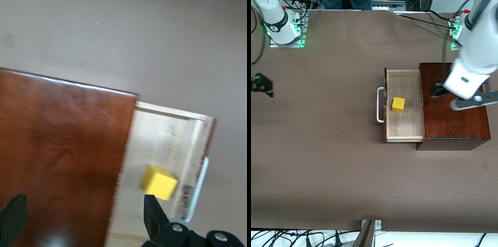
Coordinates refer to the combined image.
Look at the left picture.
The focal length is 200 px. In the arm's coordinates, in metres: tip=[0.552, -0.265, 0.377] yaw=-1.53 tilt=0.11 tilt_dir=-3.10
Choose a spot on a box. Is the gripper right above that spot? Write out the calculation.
Box: pixel (50, 160)
Spot straight below the gripper: (92, 141)
Gap right in the image ≈ -0.072 m
Gap up in the image ≈ -0.031 m
Image right, in the arm's axes = (cos(yaw), sin(yaw)) = (cos(-1.53), sin(-1.53)) = (0.041, -0.999)
Image up, in the arm's axes = (-sin(yaw), cos(yaw)) = (0.999, 0.041)
Move = gap right · image right + gap up · image up = -0.072 · (0.041, -0.999) + (-0.031) · (0.999, 0.041) = (-0.034, 0.071) m
Target = tip + move = (0.552, -0.265) + (-0.034, 0.071) = (0.518, -0.194) m
Distance to move = √((-0.034)² + 0.071²) = 0.079 m
Lined up (within 0.02 m)? 0.079 ≥ 0.02, so no
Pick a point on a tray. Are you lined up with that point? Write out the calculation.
Tray: pixel (164, 145)
Spot straight below the gripper: (92, 141)
Gap right in the image ≈ 0.155 m
Gap up in the image ≈ -0.038 m
Image right, in the arm's axes = (cos(yaw), sin(yaw)) = (cos(-1.53), sin(-1.53)) = (0.041, -0.999)
Image up, in the arm's axes = (-sin(yaw), cos(yaw)) = (0.999, 0.041)
Move = gap right · image right + gap up · image up = 0.155 · (0.041, -0.999) + (-0.038) · (0.999, 0.041) = (-0.032, -0.156) m
Target = tip + move = (0.552, -0.265) + (-0.032, -0.156) = (0.520, -0.421) m
Distance to move = √((-0.032)² + (-0.156)²) = 0.159 m
Lined up (within 0.02 m)? 0.159 ≥ 0.02, so no
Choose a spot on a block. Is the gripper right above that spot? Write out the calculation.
Block: pixel (158, 181)
Spot straight below the gripper: (92, 141)
Gap right in the image ≈ 0.128 m
Gap up in the image ≈ -0.098 m
Image right, in the arm's axes = (cos(yaw), sin(yaw)) = (cos(-1.53), sin(-1.53)) = (0.041, -0.999)
Image up, in the arm's axes = (-sin(yaw), cos(yaw)) = (0.999, 0.041)
Move = gap right · image right + gap up · image up = 0.128 · (0.041, -0.999) + (-0.098) · (0.999, 0.041) = (-0.093, -0.132) m
Target = tip + move = (0.552, -0.265) + (-0.093, -0.132) = (0.459, -0.397) m
Distance to move = √((-0.093)² + (-0.132)²) = 0.161 m
Lined up (within 0.02 m)? 0.161 ≥ 0.02, so no
